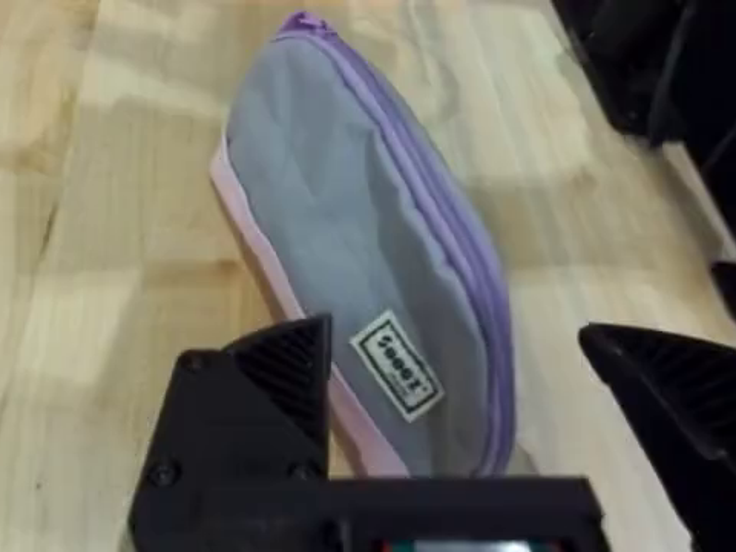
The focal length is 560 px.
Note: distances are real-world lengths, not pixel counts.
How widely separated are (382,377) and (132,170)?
177 mm

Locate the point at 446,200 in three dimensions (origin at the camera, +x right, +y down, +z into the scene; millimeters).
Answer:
(29, -28, 209)

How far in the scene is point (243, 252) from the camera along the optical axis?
28.6 cm

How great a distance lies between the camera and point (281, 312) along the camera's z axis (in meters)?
0.267

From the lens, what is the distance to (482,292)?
0.191 metres

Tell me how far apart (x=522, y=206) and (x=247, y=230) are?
19.2 cm

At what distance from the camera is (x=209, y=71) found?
0.350 meters

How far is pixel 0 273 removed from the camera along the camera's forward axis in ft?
0.791

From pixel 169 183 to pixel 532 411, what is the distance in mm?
226

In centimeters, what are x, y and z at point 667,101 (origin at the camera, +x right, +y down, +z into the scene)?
(23.8, -13.8, 45.9)

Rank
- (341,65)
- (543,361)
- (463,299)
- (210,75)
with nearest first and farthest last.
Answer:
1. (463,299)
2. (341,65)
3. (543,361)
4. (210,75)

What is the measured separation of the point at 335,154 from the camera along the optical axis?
0.238 m

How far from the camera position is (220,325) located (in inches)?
10.29

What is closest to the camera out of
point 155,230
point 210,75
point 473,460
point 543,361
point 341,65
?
point 473,460

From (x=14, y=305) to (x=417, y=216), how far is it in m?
0.178

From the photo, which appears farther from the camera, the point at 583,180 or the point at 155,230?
the point at 583,180

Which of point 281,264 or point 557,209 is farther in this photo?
point 557,209

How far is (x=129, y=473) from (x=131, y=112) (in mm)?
201

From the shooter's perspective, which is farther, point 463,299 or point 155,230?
point 155,230

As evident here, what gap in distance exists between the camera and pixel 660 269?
384 mm

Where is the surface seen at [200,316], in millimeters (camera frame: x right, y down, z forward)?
(-80, 19, 261)

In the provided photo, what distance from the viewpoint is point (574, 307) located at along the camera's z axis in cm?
34.0

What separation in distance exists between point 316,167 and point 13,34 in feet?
0.719
